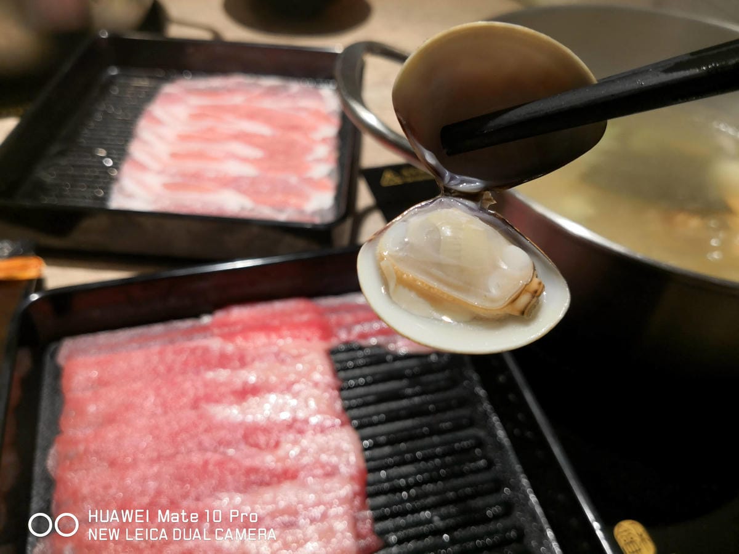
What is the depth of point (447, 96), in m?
0.115
